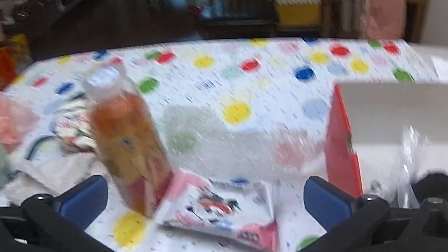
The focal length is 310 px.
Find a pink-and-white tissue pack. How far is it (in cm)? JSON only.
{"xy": [237, 210], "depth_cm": 31.4}
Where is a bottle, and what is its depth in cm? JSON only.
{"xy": [128, 145], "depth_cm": 27.9}
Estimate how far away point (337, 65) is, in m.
0.546
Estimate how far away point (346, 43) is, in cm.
60.4
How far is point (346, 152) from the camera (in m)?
0.274
